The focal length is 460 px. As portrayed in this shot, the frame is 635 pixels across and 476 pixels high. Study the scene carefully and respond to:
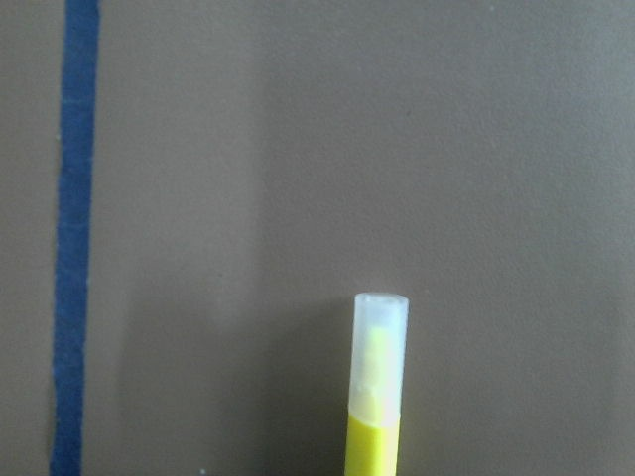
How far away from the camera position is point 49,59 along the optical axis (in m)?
0.132

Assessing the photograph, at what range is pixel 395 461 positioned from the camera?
14.2 cm

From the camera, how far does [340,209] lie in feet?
0.455

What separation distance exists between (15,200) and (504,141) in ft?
0.483

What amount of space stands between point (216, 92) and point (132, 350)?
0.083 metres

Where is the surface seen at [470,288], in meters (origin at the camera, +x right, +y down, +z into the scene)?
(0.047, 0.016, 0.142)

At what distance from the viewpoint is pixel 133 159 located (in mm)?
136

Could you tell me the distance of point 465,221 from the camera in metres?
0.140

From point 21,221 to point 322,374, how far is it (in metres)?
0.103

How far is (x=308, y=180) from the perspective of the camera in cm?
13.8

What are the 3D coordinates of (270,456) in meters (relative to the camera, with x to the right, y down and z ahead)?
(-0.015, 0.070, 0.147)

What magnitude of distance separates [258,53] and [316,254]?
62mm

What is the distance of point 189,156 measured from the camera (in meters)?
0.136

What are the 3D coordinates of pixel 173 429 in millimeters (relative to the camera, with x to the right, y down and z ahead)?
(-46, 61, 145)

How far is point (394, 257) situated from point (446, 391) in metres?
0.047

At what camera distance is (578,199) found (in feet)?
0.460

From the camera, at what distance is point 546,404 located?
0.482 ft

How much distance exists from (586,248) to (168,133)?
0.132 m
